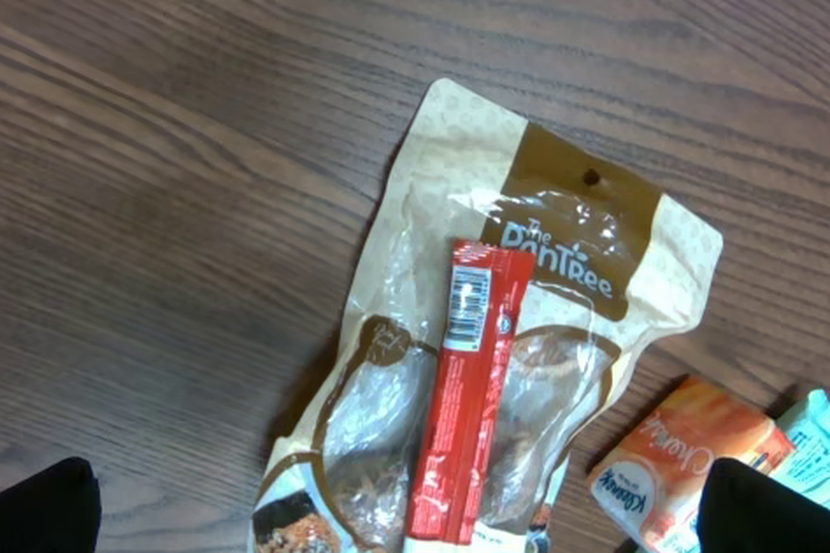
For a narrow frame that holds only half the photo, left or right, which half should go in so the small orange packet located at <701, 427> is excluded? Format: JSON
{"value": "left"}
To blur out the small orange packet located at <701, 427> for privacy, which half of the image should I blur, left or right? Format: JSON
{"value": "right"}
